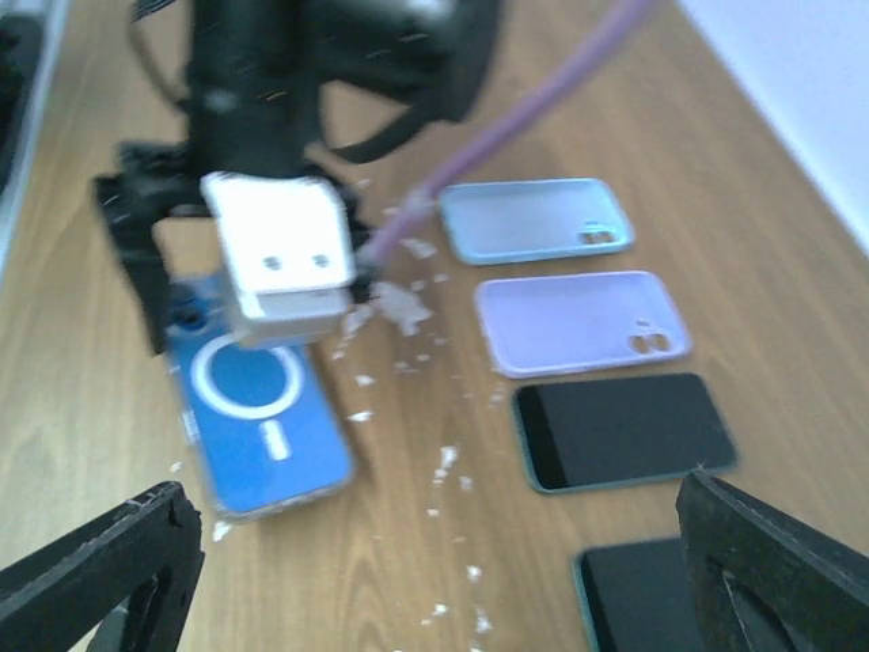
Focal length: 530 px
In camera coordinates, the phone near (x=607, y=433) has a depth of 13 in.
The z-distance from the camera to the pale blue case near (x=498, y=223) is 17 in.
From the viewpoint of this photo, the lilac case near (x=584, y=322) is 15 in away.
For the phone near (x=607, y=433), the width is 3 in.
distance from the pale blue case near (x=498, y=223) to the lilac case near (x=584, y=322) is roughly 4 in
